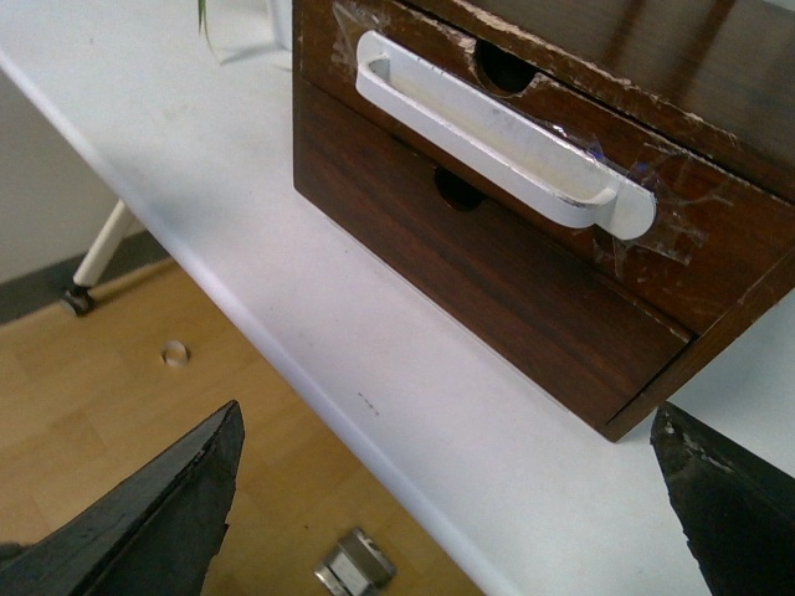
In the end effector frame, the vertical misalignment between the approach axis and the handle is 13 mm up.
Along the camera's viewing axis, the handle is 271 mm out.
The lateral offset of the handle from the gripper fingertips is 46 mm to the right.
